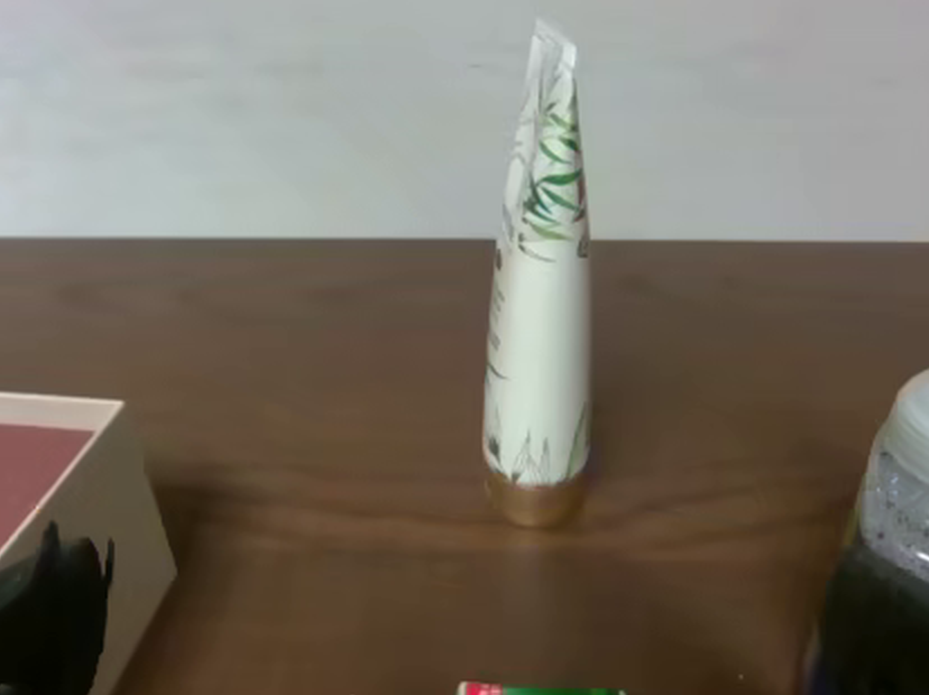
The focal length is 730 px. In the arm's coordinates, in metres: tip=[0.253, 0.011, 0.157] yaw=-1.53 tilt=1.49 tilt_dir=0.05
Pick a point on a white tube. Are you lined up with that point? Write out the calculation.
White tube: at (539, 297)
Spot straight below the gripper: below the image
Gap right in the image ≈ 0.025 m
Gap up in the image ≈ 0.182 m
Image right, in the arm's axes = (cos(yaw), sin(yaw)) = (cos(-1.53), sin(-1.53)) = (0.041, -0.999)
Image up, in the arm's axes = (-sin(yaw), cos(yaw)) = (0.999, 0.041)
Move = gap right * image right + gap up * image up = 0.025 * (0.041, -0.999) + 0.182 * (0.999, 0.041) = (0.183, -0.018) m
Target = tip + move = (0.253, 0.011) + (0.183, -0.018) = (0.436, -0.007) m
Length of the move = sqrt(0.183^2 + (-0.018)^2) = 0.184 m
Lined up (within 0.02 m)? 0.184 >= 0.02, so no
